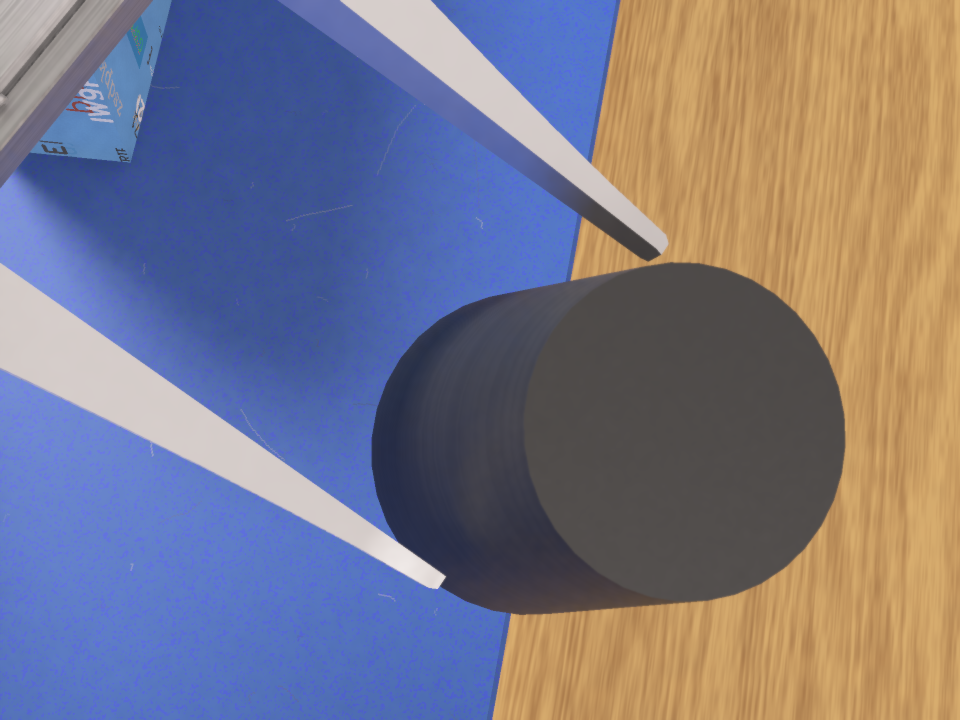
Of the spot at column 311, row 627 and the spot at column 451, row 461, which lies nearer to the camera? the spot at column 451, row 461
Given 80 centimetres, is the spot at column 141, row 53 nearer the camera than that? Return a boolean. true
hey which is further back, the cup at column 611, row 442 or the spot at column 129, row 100 the spot at column 129, row 100
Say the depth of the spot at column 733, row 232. 163.7 centimetres
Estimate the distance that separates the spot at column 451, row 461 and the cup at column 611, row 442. 4.7 centimetres
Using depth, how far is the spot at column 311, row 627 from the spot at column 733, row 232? 125.8 centimetres
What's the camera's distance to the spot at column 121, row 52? 52.3 centimetres
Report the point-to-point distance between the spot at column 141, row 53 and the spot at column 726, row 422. 40.8 centimetres
